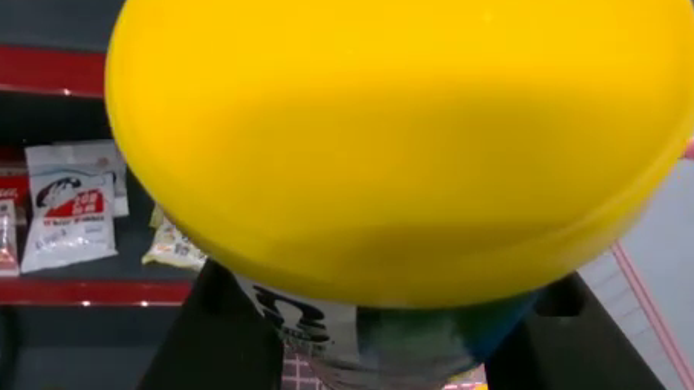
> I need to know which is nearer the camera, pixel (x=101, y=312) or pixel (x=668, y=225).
pixel (x=101, y=312)
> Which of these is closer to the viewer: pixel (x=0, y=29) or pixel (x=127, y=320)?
pixel (x=0, y=29)
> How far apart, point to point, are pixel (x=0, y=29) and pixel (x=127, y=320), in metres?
0.757
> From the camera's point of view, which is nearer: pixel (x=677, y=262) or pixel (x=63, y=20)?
pixel (x=63, y=20)
